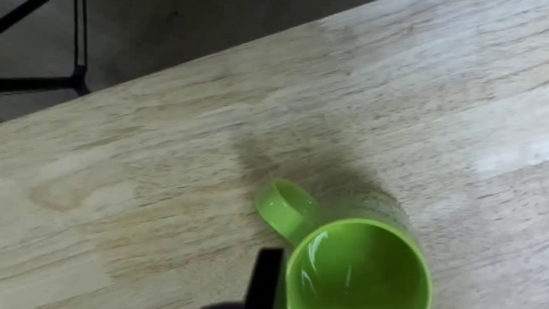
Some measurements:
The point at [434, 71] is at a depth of 38.1 cm.
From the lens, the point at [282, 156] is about 40.5 cm away.
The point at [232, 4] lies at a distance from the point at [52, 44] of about 35.8 cm.
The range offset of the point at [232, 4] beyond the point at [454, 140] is 71.4 cm.
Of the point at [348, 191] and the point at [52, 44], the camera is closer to the point at [348, 191].
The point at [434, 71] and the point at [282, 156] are 12.1 cm apart.
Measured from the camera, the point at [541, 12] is 36.5 cm away.
